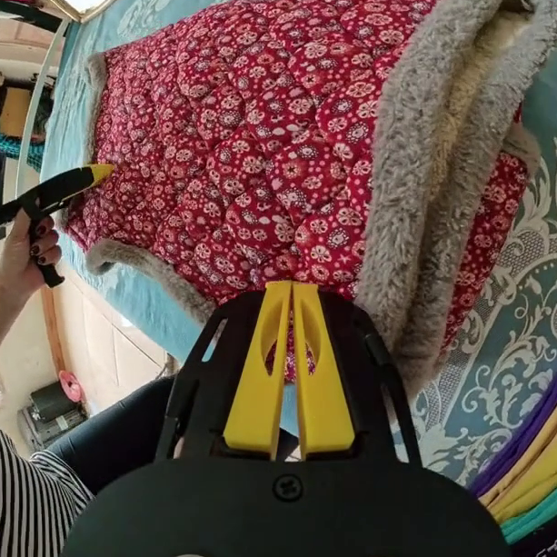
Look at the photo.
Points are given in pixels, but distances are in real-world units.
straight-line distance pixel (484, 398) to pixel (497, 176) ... 7.1 in
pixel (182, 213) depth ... 8.6 in
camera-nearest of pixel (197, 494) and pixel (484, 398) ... pixel (197, 494)
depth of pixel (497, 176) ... 4.3 in
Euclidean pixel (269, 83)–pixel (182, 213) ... 5.2 in
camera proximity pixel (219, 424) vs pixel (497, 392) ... pixel (219, 424)
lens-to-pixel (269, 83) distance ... 6.3 in
